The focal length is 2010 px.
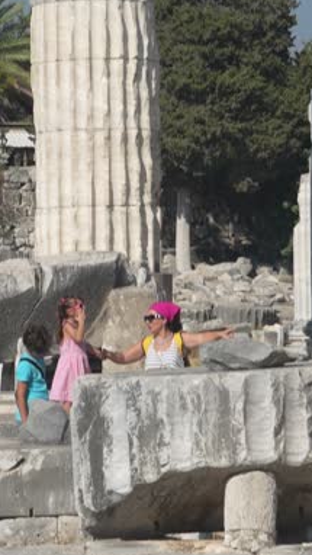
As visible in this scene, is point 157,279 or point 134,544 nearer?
point 134,544

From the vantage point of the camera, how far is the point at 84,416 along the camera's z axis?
23.4ft

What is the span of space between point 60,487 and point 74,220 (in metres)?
11.0

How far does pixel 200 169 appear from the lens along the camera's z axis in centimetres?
5996

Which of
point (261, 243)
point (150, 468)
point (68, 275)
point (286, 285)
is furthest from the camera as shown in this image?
point (261, 243)

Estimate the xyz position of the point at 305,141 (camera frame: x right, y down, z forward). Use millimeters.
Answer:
(4446, -4038, 59814)

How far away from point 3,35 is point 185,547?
64875 millimetres

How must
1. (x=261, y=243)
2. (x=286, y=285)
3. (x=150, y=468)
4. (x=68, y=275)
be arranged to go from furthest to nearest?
(x=261, y=243), (x=286, y=285), (x=68, y=275), (x=150, y=468)

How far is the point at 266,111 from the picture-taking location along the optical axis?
60.1 metres

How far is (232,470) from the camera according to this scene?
23.4 ft

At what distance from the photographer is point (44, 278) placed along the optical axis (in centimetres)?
1670

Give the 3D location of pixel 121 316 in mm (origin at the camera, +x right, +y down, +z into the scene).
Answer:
(-307, 339, 17676)

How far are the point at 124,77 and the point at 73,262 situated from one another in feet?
8.00

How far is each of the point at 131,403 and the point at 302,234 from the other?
66.0ft

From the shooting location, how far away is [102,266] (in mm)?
17744

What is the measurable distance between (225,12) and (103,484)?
2135 inches

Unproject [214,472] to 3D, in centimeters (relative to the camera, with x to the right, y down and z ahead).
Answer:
(21, 69, 713)

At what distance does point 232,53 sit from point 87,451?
54176 millimetres

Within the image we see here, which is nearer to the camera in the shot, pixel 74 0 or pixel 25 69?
pixel 74 0

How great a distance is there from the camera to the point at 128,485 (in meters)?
7.10

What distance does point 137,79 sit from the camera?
19.0 m

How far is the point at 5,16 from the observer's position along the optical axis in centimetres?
7064

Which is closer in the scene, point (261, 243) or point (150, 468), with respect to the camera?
point (150, 468)
